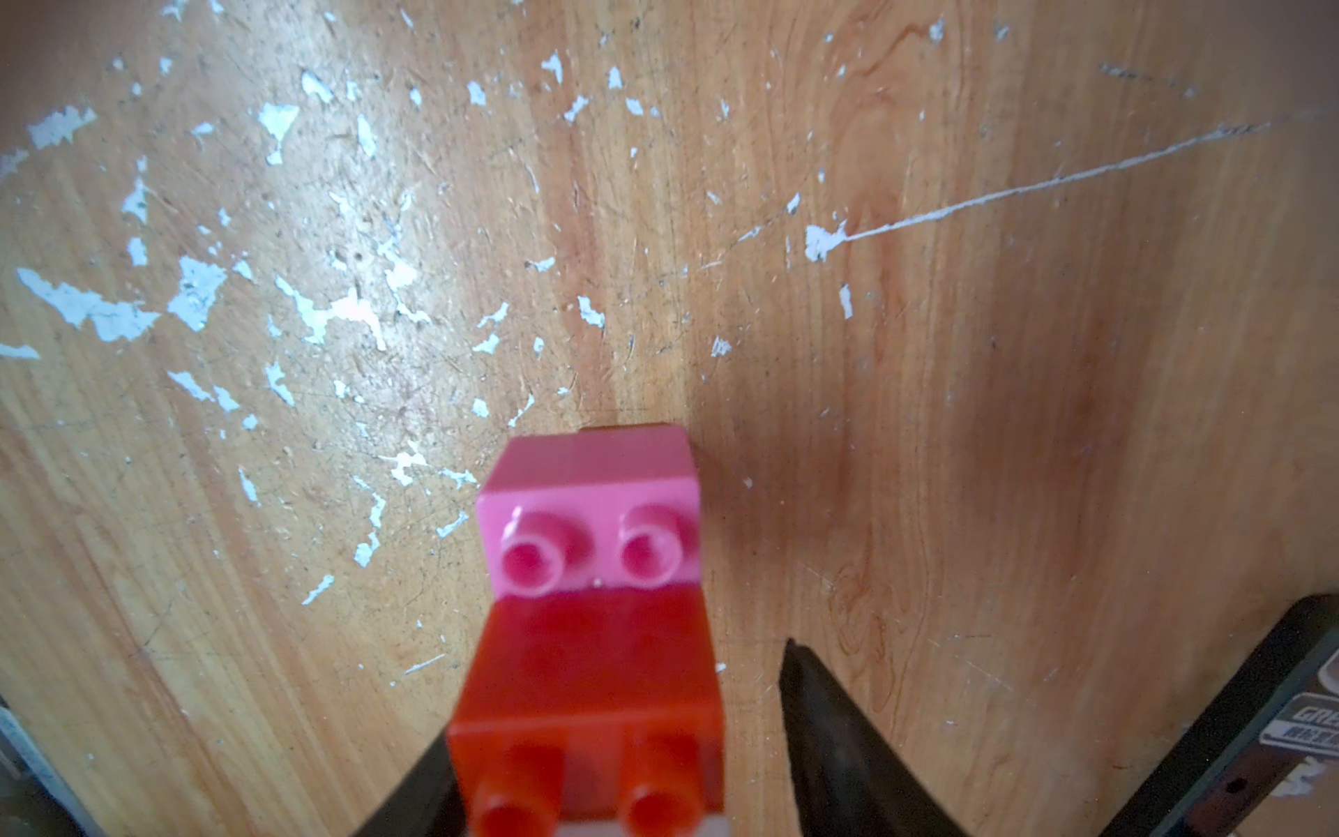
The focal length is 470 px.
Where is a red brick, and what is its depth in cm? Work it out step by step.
Location: (587, 674)
Edges: (454, 715), (720, 696)
Size in the image = sqrt((720 - 454)**2 + (715 - 696)**2) = 267 px
Real size ~ 3.1 cm
Distance from the camera = focal length * real size / size in the image = 470 * 3.1 / 267 = 5.5 cm
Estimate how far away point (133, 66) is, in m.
0.127
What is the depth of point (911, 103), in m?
0.135
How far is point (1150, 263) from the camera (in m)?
0.153
